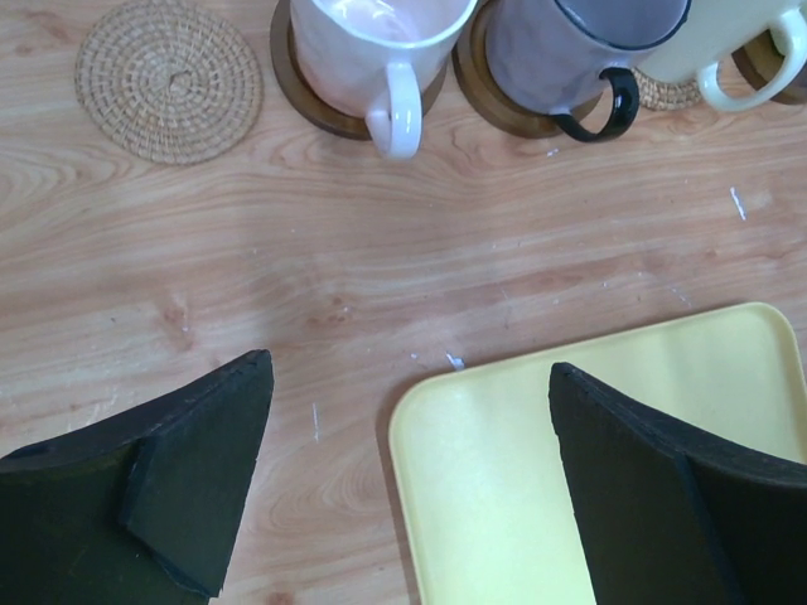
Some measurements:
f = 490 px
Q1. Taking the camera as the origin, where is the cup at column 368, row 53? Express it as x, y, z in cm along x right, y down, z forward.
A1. [-1.9, -11.5, 22.2]

